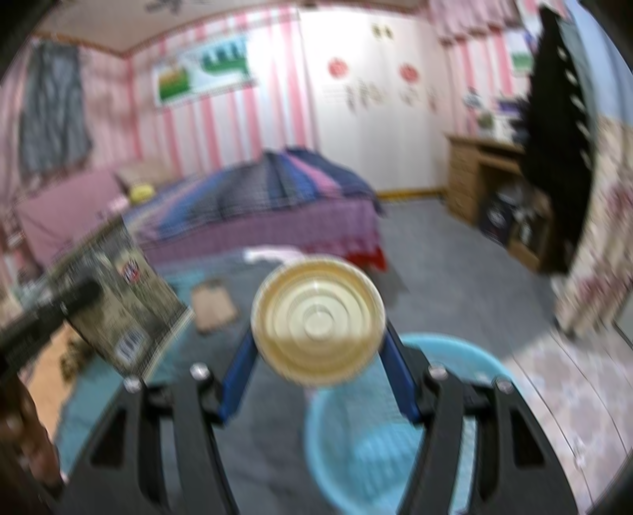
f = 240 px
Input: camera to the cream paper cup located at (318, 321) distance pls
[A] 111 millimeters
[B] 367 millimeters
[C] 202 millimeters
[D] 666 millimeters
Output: [A] 111 millimeters
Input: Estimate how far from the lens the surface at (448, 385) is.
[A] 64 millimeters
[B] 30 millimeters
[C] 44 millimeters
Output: [A] 64 millimeters
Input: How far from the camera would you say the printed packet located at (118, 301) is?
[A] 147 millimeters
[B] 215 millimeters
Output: [A] 147 millimeters
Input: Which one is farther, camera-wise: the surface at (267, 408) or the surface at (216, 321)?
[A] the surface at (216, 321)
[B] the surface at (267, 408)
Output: [A] the surface at (216, 321)
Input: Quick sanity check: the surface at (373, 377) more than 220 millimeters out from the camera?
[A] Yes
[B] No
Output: [A] Yes
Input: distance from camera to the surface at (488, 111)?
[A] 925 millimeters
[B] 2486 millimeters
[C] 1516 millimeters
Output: [C] 1516 millimeters
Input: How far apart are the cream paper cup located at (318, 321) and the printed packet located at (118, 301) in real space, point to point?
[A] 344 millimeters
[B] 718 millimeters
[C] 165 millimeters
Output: [C] 165 millimeters
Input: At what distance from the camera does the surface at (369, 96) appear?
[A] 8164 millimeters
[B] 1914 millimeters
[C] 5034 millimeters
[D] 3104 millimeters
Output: [B] 1914 millimeters
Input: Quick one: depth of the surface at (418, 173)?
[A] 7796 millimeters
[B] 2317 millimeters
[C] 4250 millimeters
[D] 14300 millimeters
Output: [B] 2317 millimeters
